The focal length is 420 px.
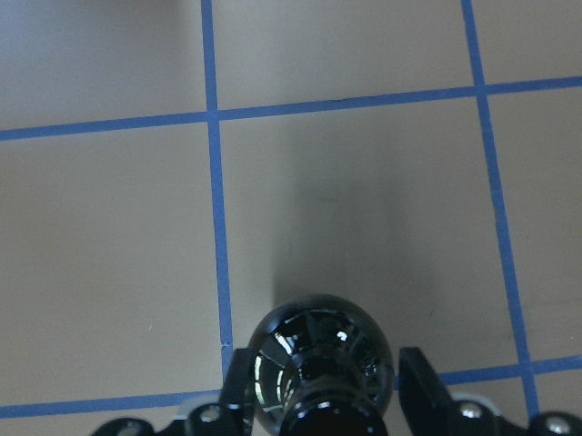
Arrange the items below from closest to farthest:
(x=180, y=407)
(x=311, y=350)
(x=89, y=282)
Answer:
(x=311, y=350) → (x=180, y=407) → (x=89, y=282)

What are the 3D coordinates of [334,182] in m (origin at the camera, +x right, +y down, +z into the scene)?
(0.034, -0.031, 0.366)

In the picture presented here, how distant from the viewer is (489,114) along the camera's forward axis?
37.2 cm

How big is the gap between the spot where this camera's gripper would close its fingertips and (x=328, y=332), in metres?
0.049

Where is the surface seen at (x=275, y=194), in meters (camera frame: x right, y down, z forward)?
(-0.017, -0.019, 0.365)

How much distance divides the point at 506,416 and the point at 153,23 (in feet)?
1.502

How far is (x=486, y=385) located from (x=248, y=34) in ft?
1.203

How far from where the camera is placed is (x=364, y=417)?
0.130 meters

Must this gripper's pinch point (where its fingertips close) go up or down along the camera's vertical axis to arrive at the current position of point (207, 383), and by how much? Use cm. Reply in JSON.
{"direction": "down", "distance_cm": 7.8}

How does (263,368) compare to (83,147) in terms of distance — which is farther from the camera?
(83,147)

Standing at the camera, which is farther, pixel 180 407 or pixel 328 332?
pixel 180 407

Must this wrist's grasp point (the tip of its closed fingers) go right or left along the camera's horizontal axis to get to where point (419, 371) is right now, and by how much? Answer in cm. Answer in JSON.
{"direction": "right", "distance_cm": 2.8}

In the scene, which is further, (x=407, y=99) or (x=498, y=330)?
(x=407, y=99)

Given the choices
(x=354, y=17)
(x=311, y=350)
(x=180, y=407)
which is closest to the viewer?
(x=311, y=350)

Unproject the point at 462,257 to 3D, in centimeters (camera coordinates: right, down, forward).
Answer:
(14.1, 3.4, 35.5)

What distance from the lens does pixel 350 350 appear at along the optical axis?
0.683 ft

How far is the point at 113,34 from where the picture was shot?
388 mm

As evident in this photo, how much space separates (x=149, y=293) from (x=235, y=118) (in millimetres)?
169

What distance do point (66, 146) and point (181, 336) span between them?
19.7cm

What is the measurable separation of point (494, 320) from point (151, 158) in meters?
0.323

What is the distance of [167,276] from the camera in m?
0.357

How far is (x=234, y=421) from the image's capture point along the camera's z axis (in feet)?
0.363

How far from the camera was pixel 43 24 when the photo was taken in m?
0.391

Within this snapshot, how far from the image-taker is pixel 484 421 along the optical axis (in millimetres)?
106

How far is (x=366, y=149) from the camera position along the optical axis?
1.213 ft

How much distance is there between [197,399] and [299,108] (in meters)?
0.262

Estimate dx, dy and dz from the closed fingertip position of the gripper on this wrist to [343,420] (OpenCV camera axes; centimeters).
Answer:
(0.3, 0.5, -3.0)
